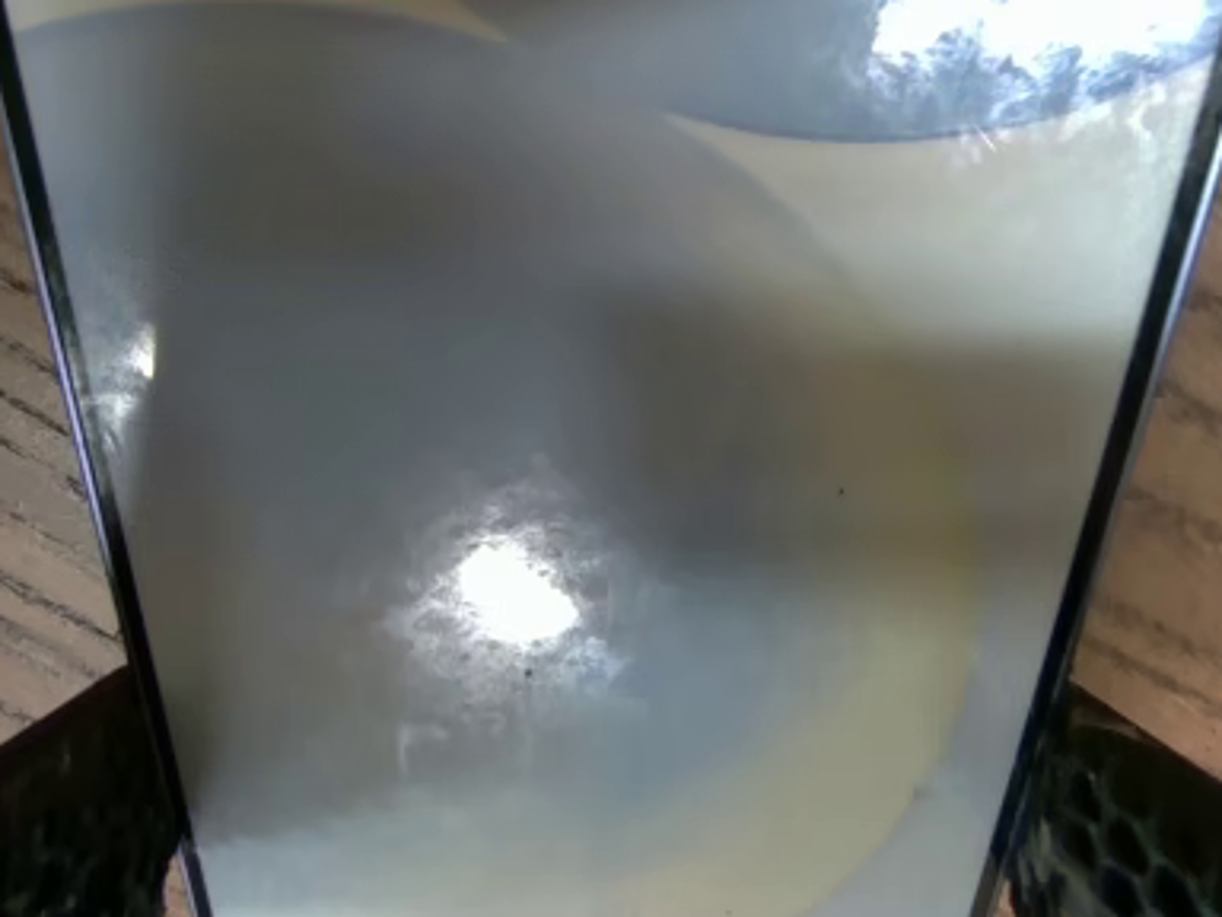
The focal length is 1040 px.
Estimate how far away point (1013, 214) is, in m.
0.066
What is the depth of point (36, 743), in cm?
7.6
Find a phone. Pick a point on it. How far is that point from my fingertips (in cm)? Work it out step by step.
Where the fingertips would meet: pixel (600, 727), depth ~ 9.5 cm
Phone: pixel (618, 132), depth ~ 6.5 cm
Ahead = object depth - fingertip depth = 6.5 - 9.5 = -3.0 cm
Right of the fingertips ~ 0.1 cm
Down from the fingertips ~ -4.8 cm
Distance = sqrt(ahead**2 + right**2 + down**2) = sqrt((-3.0)**2 + 0.1**2 + (-4.8)**2) = 5.7 cm
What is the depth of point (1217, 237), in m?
0.075
